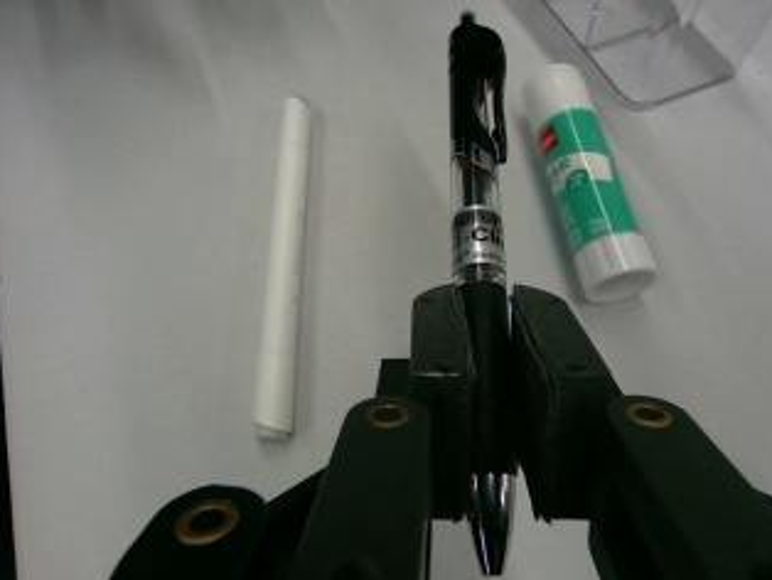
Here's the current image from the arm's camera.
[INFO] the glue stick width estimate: 0.024 m
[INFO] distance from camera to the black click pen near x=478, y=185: 0.110 m
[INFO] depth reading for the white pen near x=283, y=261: 0.192 m
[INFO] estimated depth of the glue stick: 0.190 m
